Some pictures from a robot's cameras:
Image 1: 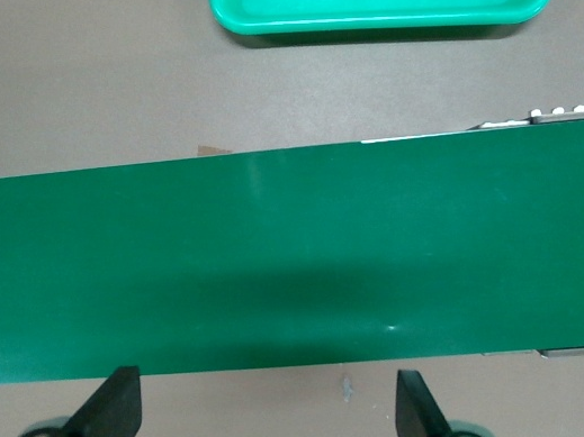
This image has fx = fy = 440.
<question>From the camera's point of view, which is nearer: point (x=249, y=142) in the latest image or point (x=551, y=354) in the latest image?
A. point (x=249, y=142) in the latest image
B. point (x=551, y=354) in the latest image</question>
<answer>B. point (x=551, y=354) in the latest image</answer>
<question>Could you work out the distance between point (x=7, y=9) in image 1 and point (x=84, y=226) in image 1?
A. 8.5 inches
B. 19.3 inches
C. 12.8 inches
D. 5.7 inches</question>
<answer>A. 8.5 inches</answer>
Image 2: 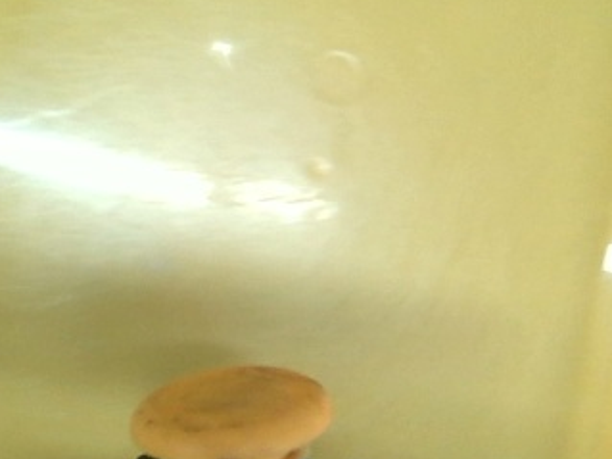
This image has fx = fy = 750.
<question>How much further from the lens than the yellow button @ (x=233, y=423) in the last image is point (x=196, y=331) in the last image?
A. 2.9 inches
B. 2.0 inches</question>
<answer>A. 2.9 inches</answer>
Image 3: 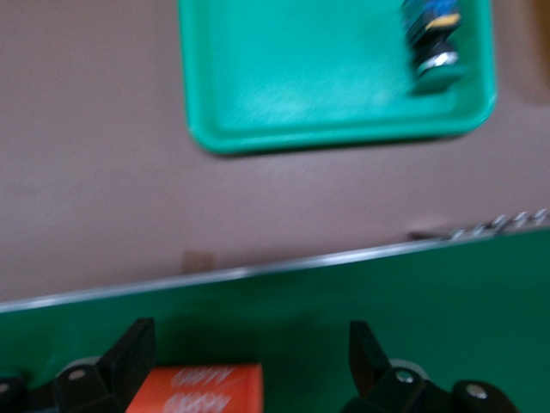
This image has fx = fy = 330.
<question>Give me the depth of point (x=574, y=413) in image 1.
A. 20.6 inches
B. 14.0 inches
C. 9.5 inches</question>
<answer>B. 14.0 inches</answer>
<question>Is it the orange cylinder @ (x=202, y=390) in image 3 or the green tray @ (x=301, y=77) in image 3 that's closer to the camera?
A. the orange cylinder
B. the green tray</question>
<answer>A. the orange cylinder</answer>
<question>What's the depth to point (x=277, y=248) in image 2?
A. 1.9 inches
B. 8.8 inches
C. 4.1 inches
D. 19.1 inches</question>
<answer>B. 8.8 inches</answer>
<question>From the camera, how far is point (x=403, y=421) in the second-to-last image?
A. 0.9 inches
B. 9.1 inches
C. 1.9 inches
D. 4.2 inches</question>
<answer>B. 9.1 inches</answer>
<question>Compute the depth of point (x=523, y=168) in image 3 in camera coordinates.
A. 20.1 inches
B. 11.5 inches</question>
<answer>B. 11.5 inches</answer>
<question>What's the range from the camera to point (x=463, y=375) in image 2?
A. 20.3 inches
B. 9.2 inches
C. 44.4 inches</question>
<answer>B. 9.2 inches</answer>
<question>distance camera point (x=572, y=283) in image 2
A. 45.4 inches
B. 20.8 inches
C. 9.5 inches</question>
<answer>C. 9.5 inches</answer>
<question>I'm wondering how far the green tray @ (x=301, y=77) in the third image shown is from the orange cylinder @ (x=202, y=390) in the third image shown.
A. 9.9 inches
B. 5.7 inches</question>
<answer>A. 9.9 inches</answer>
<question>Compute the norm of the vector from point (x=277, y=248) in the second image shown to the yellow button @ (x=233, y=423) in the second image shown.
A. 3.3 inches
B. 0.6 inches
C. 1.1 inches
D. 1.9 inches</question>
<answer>A. 3.3 inches</answer>
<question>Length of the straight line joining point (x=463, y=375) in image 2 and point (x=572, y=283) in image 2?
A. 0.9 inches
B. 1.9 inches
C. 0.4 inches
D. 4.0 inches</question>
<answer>B. 1.9 inches</answer>
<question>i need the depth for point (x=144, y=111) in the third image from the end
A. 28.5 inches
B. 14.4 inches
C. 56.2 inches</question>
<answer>B. 14.4 inches</answer>
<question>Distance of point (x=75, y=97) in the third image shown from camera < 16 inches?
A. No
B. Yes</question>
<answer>B. Yes</answer>
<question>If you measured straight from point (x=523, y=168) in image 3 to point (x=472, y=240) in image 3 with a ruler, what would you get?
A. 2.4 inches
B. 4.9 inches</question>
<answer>B. 4.9 inches</answer>
